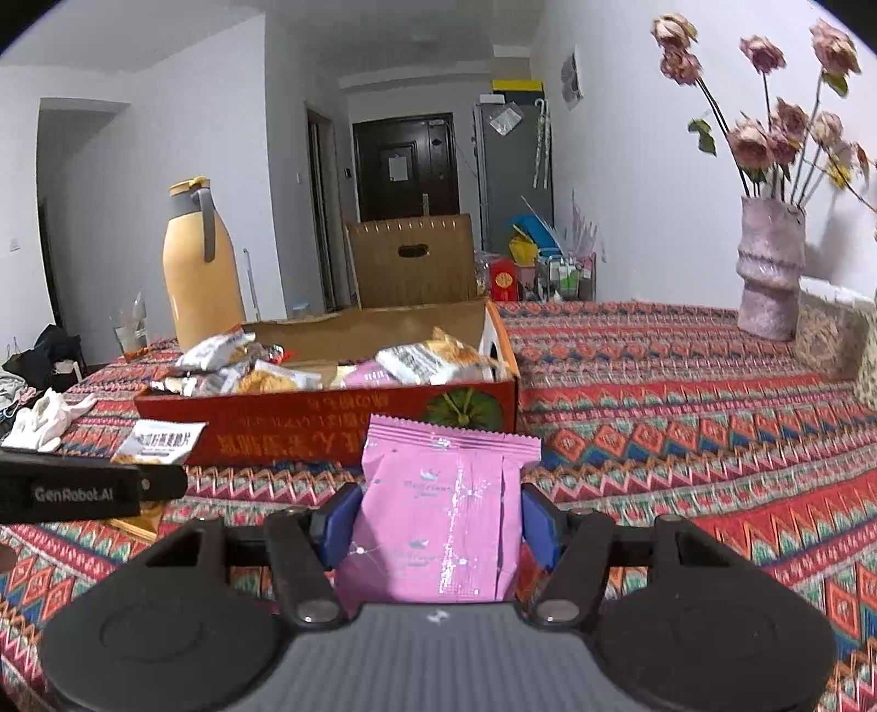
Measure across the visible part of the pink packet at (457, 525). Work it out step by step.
Actual span ≈ 5.3 cm
Opposite edges: (360, 506), (521, 538)
Span in pixels = √((521 − 360)² + (538 − 506)²) = 164 px
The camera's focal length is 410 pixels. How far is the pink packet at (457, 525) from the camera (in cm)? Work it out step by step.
Depth = focal length × actual span ÷ span in pixels = 410 × 5.3 ÷ 164 = 13.2 cm
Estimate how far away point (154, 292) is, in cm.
272.6
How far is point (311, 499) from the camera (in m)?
0.274
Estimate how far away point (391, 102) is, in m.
3.840
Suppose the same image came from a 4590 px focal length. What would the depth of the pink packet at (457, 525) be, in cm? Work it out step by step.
Depth = focal length × actual span ÷ span in pixels = 4590 × 5.3 ÷ 164 = 148.3 cm
